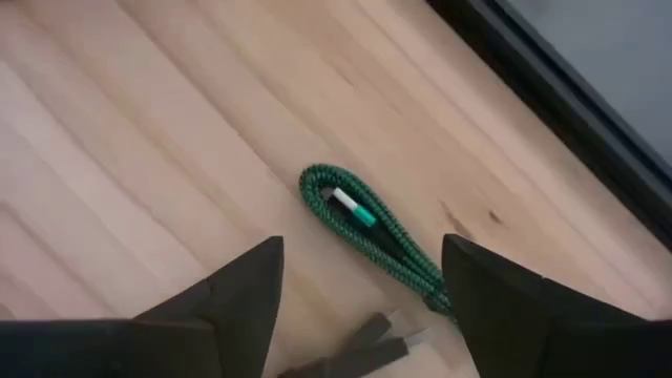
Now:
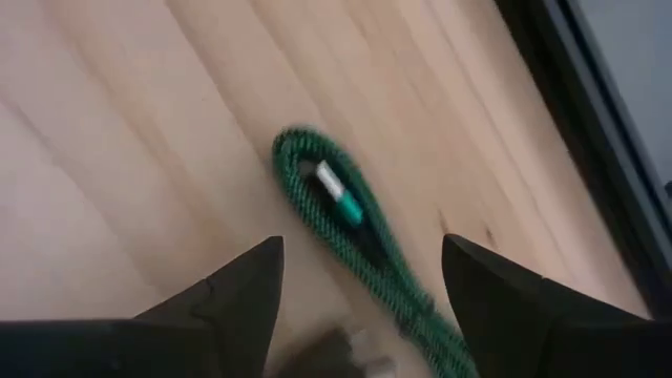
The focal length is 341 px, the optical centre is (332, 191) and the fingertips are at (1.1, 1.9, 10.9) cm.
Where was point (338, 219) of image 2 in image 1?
[356, 223]
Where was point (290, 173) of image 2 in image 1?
[315, 200]
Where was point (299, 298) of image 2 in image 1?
[339, 289]
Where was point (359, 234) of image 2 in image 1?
[375, 232]
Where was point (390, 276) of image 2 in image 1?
[405, 261]
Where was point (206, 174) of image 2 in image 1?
[255, 212]
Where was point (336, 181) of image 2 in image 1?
[350, 198]
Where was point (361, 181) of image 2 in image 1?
[371, 194]
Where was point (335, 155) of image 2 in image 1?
[349, 180]
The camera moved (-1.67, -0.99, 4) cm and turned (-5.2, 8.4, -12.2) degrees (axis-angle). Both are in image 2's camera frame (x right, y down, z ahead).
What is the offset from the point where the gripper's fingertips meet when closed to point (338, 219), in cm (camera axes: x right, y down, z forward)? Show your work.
In image 1: (356, 223)
Lens distortion: small
Corrected for the turn = (356, 223) rotated by (5.2, -8.4, 12.2) degrees = (302, 191)
Parallax in x = 302 - 338 = -36 px
Pixels from centre = 302 - 332 = -30 px
Depth = (focal length * move right - pixels from centre * move ahead) / parallax = (341 * (-1.67) - (-30) * 4) / (-36) = (-569.47 - (-120)) / (-36) = -449.47 / (-36) = 12.5 cm
Right of the camera = (x - centre x) * depth / focal length = (338 - 332) * 12.5 / 341 = 0.2 cm
Down from the camera = (y - centre y) * depth / focal length = (219 - 191) * 12.5 / 341 = 1.0 cm
Offset = (right, down, depth) - fingertips = (0.2, 1.0, 12.5) - (1.1, 1.9, 10.9) = (-0.9, -0.9, 1.6) cm
If I closed now, would that point be between the fingertips? no
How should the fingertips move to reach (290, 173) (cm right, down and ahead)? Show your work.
In image 1: (315, 200)
Lens distortion: small
Corrected for the turn = (315, 200) rotated by (5.2, -8.4, 12.2) degrees = (266, 160)
Parallax in x = 266 - 290 = -24 px
Pixels from centre = 266 - 332 = -66 px
Depth = (focal length * move right - pixels from centre * move ahead) / parallax = (341 * (-1.67) - (-66) * 4) / (-24) = (-569.47 - (-264)) / (-24) = -305.47 / (-24) = 12.7 cm
Right of the camera = (x - centre x) * depth / focal length = (290 - 332) * 12.7 / 341 = -1.6 cm
Down from the camera = (y - centre y) * depth / focal length = (173 - 191) * 12.7 / 341 = -0.7 cm
Offset = (right, down, depth) - fingertips = (-1.6, -0.7, 12.7) - (1.1, 1.9, 10.9) = (-2.7, -2.6, 1.8) cm
If I closed now, would that point be between the fingertips? no
